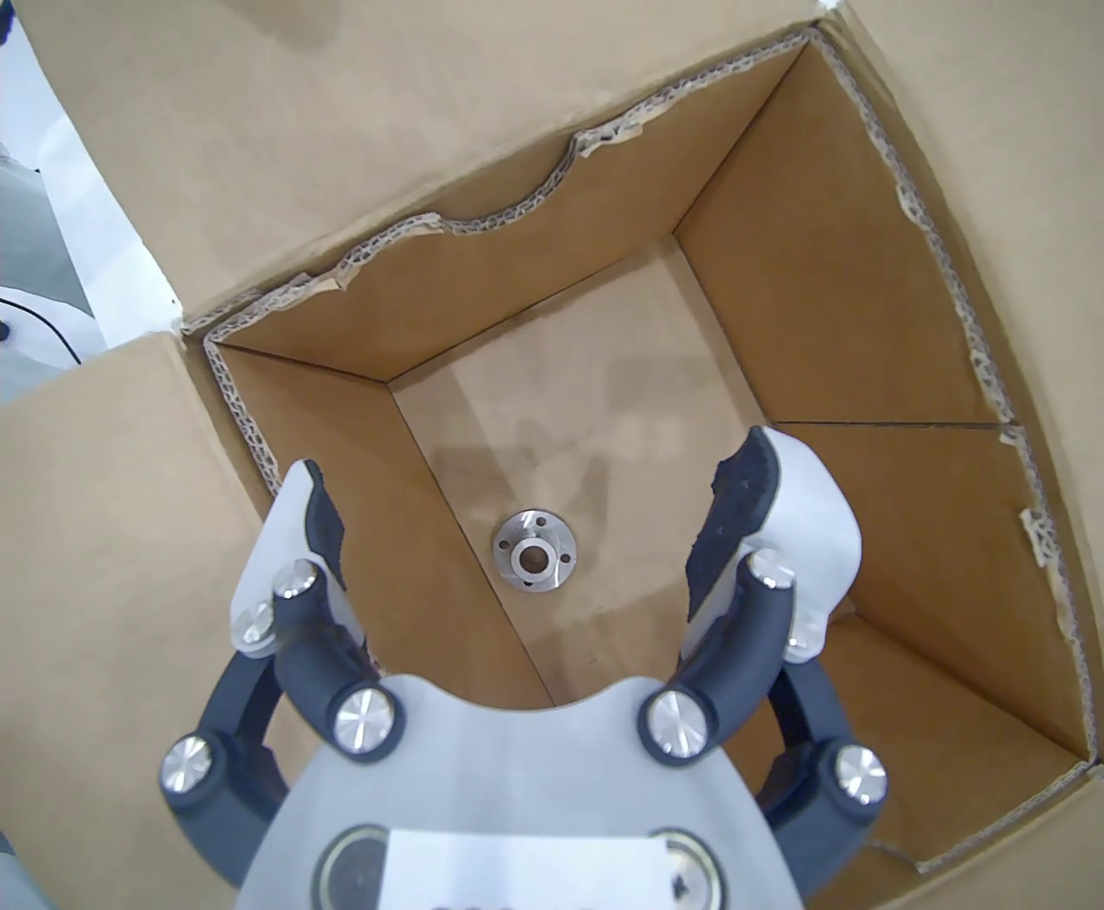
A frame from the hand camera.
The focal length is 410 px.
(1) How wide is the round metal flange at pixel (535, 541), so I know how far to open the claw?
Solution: 0.055m
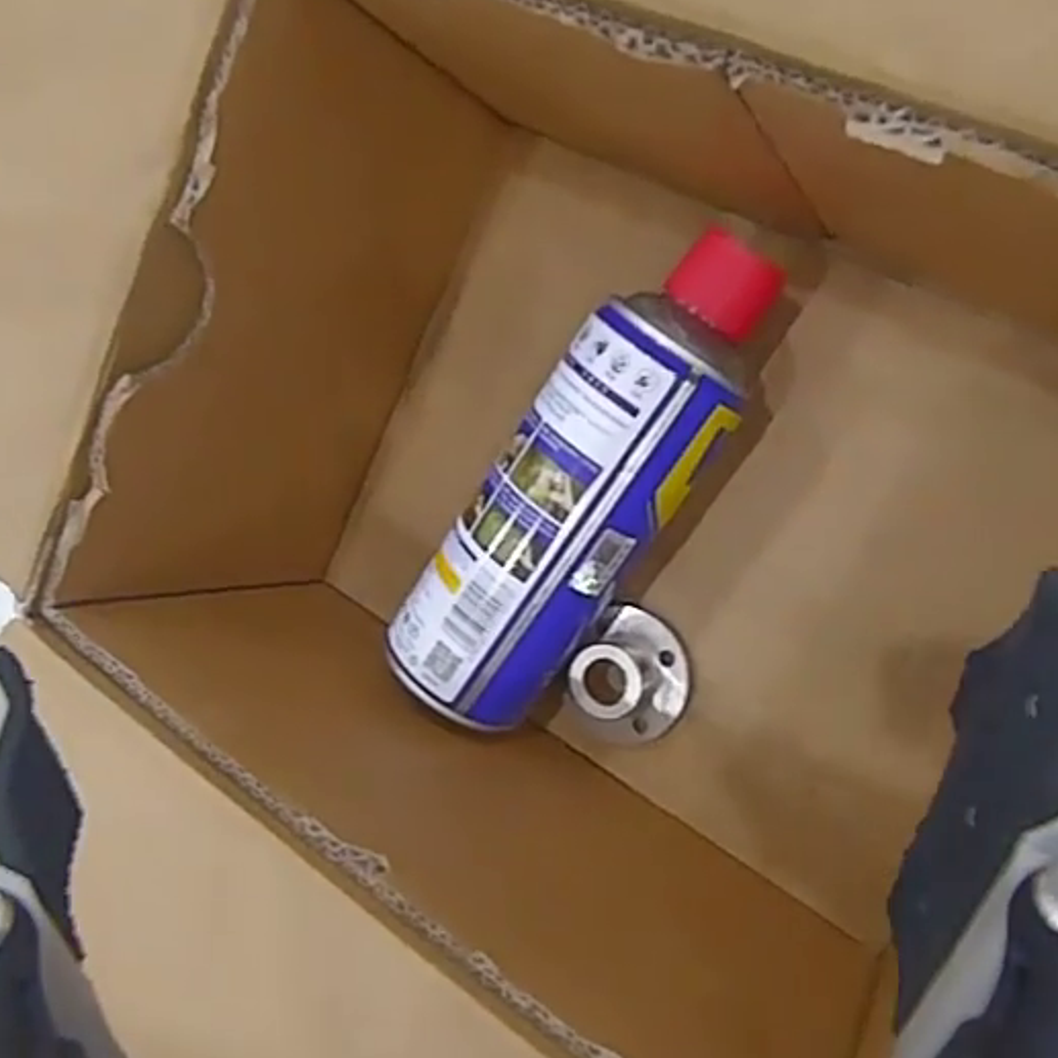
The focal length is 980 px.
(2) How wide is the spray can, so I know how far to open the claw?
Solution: 0.062m
